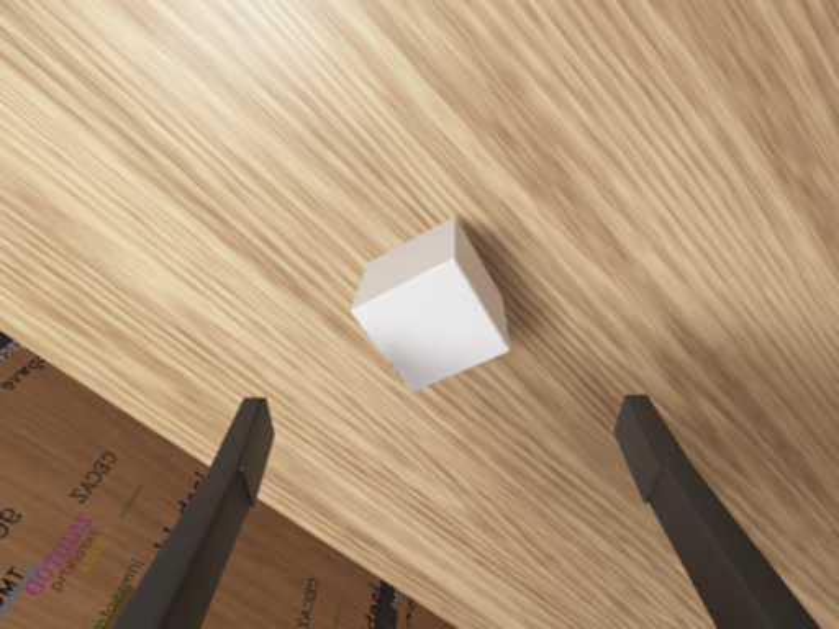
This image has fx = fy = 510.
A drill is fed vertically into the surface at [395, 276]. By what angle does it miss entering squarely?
90°
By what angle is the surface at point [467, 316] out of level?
0°
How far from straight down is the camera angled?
30°
